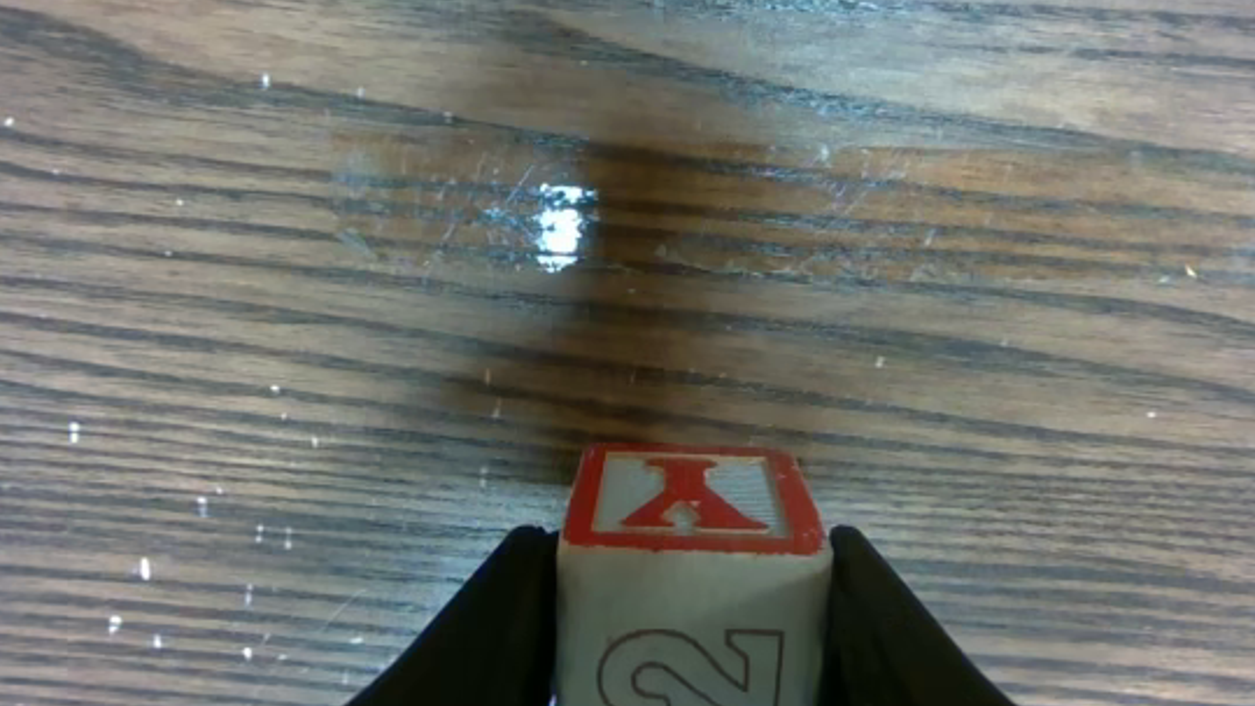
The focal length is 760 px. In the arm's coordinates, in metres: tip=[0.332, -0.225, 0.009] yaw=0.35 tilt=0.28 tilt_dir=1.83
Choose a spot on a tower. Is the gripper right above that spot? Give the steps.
Tower: at (688, 665)
Where the gripper would land: (658, 572)
Offset right in the image ≈ 0.003 m
Offset up in the image ≈ -0.001 m
Image right, in the arm's axes = (cos(yaw), sin(yaw)) = (cos(0.35), sin(0.35)) = (0.939, 0.343)
Image up, in the arm's axes = (-sin(yaw), cos(yaw)) = (-0.343, 0.939)
Move = offset right × image right + offset up × image up = 0.003 × (0.939, 0.343) + (-0.001) × (-0.343, 0.939) = (0.003, 0.000) m
New position = tip + move = (0.332, -0.225) + (0.003, 0.000) = (0.335, -0.225) m
Distance to move = √(0.003² + 0.000²) = 0.003 m
Lined up (within 0.02 m)? 0.003 < 0.02, so yes
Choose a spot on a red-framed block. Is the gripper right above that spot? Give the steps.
Red-framed block: at (690, 499)
Where the gripper would land: (658, 572)
Offset right in the image ≈ 0.003 m
Offset up in the image ≈ 0.012 m
Image right, in the arm's axes = (cos(yaw), sin(yaw)) = (cos(0.35), sin(0.35)) = (0.939, 0.343)
Image up, in the arm's axes = (-sin(yaw), cos(yaw)) = (-0.343, 0.939)
Move = offset right × image right + offset up × image up = 0.003 × (0.939, 0.343) + 0.012 × (-0.343, 0.939) = (-0.001, 0.012) m
New position = tip + move = (0.332, -0.225) + (-0.001, 0.012) = (0.331, -0.213) m
Distance to move = √((-0.001)² + 0.012²) = 0.012 m
Lined up (within 0.02 m)? 0.012 < 0.02, so yes
